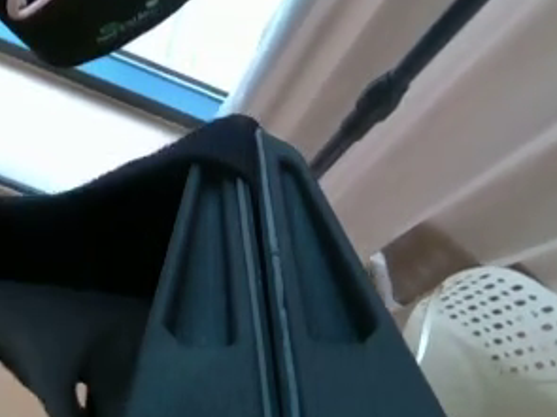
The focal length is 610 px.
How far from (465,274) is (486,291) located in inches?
5.31

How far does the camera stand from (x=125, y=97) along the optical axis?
4.500ft

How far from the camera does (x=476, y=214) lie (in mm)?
1155

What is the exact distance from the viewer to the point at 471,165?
95.5 centimetres

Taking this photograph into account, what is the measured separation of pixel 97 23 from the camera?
685mm

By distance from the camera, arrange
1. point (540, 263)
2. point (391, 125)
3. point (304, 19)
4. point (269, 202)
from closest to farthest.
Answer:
point (269, 202), point (304, 19), point (391, 125), point (540, 263)

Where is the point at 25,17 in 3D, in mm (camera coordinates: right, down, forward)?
(-243, -184, 558)

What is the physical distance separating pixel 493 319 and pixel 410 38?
0.76 meters

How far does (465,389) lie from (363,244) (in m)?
0.42

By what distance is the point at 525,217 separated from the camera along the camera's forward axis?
3.503 ft

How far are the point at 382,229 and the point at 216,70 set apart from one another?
51.8 cm

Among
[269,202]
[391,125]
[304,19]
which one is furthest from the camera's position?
[391,125]

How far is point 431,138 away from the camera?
3.247 feet

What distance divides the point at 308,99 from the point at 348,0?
0.24 meters

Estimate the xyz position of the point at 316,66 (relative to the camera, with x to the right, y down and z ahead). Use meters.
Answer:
(0.051, -0.201, 0.872)

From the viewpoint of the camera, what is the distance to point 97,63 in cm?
134.0

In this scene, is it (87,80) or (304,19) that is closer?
(304,19)

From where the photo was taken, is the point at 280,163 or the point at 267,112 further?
the point at 267,112

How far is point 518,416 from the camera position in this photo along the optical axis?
1330 millimetres

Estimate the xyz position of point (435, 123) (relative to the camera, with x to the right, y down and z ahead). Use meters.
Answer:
(0.235, -0.132, 0.970)

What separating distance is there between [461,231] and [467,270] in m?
0.08

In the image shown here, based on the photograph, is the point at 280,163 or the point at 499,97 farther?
the point at 499,97

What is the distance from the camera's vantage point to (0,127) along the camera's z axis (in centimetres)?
127.8
